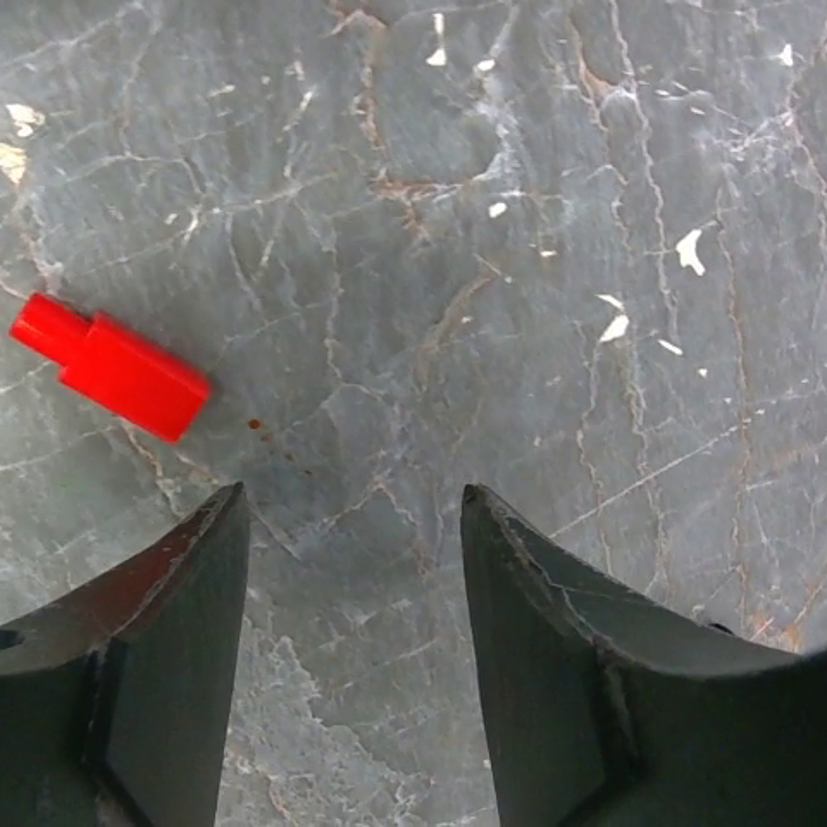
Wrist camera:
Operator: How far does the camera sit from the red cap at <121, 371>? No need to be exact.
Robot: The camera is 5 inches from the red cap at <121, 371>.
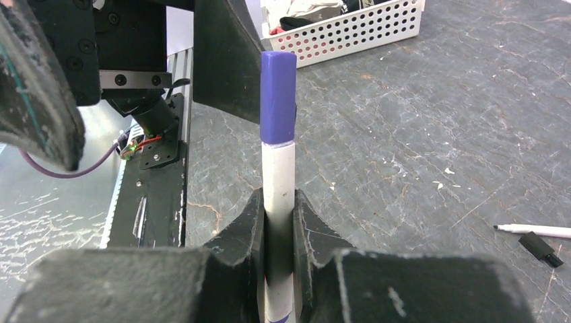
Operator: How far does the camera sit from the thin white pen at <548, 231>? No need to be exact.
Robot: The camera is 11 inches from the thin white pen at <548, 231>.
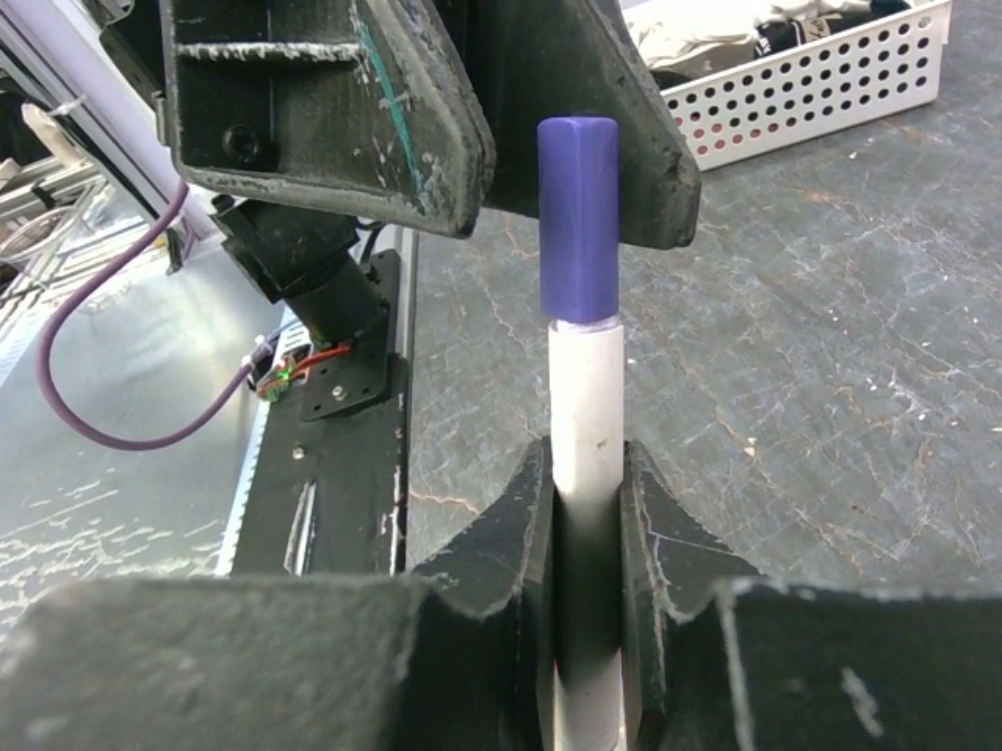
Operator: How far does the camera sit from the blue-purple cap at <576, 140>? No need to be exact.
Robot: The camera is 4 inches from the blue-purple cap at <576, 140>.
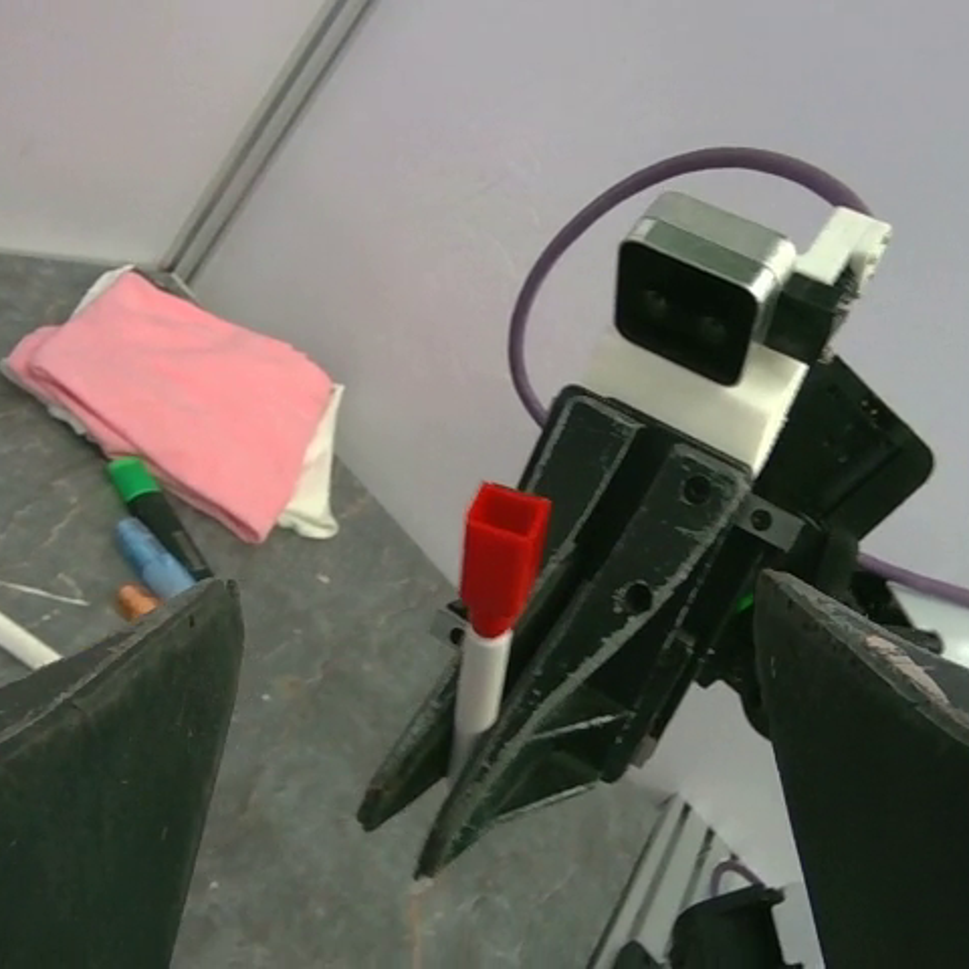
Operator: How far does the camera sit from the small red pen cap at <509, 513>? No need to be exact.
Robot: The camera is 6 inches from the small red pen cap at <509, 513>.
